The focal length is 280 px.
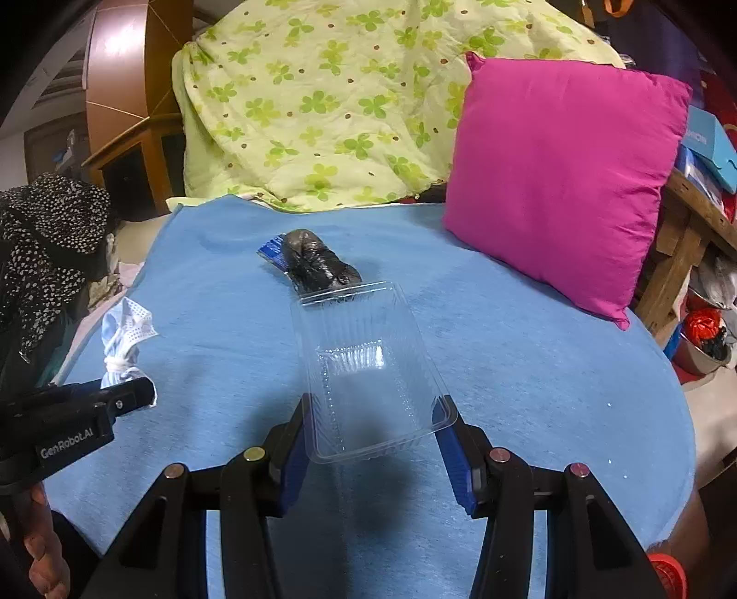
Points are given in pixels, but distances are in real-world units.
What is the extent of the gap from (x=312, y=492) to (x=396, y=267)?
0.317m

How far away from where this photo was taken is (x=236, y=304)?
373 mm

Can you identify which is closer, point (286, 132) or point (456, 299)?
point (456, 299)

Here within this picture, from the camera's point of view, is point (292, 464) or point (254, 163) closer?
point (292, 464)

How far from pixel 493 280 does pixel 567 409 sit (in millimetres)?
212

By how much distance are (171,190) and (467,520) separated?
1198 mm

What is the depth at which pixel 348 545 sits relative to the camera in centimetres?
14.7

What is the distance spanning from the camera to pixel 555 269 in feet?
1.037

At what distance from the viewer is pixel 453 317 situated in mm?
319

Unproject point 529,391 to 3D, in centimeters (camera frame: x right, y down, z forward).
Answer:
(14.8, 6.3, 23.4)

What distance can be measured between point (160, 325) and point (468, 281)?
1.524 feet

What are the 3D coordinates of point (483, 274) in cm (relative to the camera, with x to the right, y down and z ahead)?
(15.8, -7.1, 37.9)

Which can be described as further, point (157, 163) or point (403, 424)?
point (157, 163)

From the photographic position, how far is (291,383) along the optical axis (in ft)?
0.840

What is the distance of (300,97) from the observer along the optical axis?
703 millimetres

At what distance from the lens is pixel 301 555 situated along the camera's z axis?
0.140 metres

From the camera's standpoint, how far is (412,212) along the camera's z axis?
0.644m

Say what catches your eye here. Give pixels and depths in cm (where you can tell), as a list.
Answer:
- clear plastic tray (373, 364)
- magenta pillow (562, 184): 25.0 cm
- green flowered quilt (323, 92): 70.4 cm
